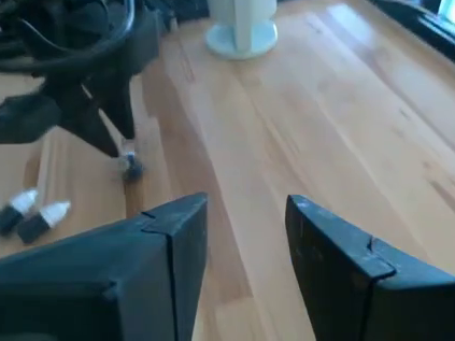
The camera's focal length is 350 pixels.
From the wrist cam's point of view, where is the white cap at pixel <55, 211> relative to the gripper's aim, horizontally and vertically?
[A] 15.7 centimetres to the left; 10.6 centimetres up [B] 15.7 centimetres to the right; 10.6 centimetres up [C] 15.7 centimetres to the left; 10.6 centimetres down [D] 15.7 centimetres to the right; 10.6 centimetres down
[C] 15.7 centimetres to the left; 10.6 centimetres down

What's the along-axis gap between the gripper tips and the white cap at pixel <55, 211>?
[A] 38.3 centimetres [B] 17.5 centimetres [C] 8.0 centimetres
[B] 17.5 centimetres

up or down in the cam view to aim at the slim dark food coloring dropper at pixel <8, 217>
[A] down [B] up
[A] down

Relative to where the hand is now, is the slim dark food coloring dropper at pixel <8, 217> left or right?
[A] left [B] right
[A] left

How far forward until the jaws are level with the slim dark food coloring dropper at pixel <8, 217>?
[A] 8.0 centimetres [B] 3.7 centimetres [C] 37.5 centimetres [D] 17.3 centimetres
[D] 17.3 centimetres

